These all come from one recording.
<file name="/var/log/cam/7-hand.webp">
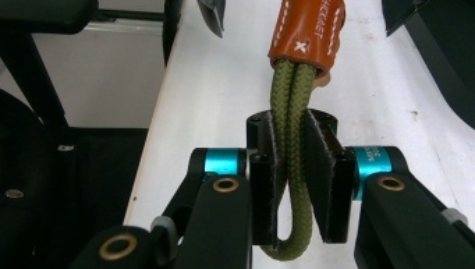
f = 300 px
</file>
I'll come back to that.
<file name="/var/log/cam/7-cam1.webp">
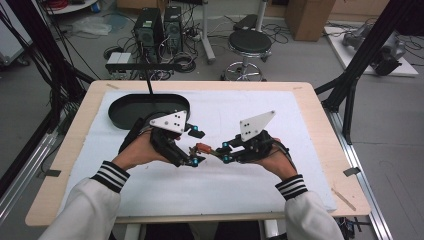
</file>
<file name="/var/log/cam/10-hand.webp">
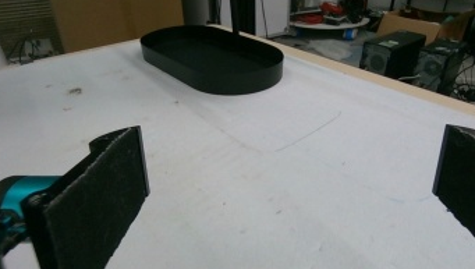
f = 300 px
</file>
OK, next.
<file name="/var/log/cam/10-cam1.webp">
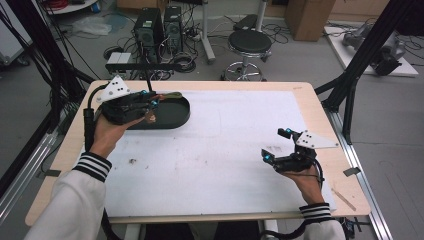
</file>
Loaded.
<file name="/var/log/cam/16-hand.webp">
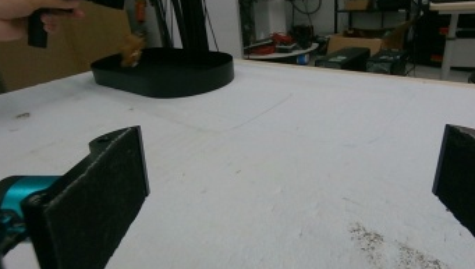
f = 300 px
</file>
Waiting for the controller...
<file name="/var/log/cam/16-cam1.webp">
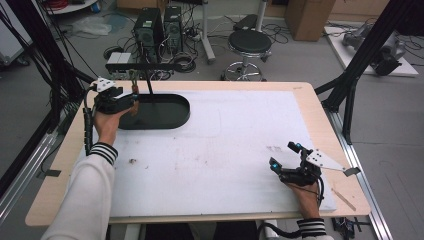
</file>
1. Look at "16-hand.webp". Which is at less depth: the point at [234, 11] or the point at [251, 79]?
Looks like the point at [251, 79].
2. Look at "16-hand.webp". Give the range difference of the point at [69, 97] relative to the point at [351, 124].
It's 201 millimetres deeper.
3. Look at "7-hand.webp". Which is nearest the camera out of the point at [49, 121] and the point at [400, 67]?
The point at [400, 67] is closer.
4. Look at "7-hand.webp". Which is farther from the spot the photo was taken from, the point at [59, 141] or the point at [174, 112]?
The point at [59, 141], by depth.
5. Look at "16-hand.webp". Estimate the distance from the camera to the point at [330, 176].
I'd estimate 223 millimetres.
